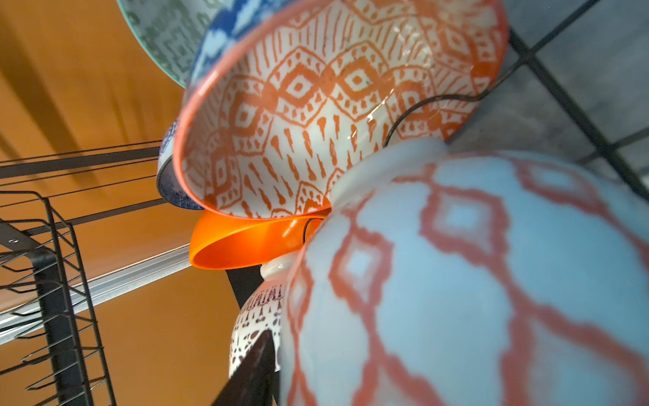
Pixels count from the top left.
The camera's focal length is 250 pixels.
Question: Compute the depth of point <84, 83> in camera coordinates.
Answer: Roughly 0.230 metres.

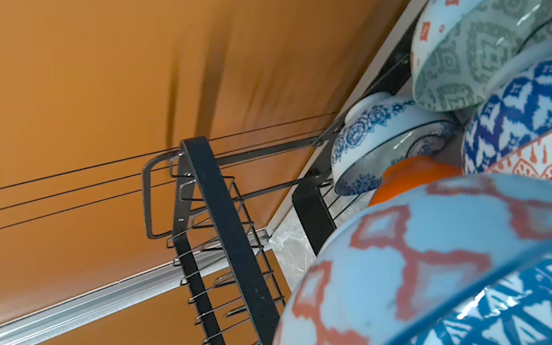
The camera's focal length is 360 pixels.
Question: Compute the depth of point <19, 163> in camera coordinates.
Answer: Roughly 0.334 metres.

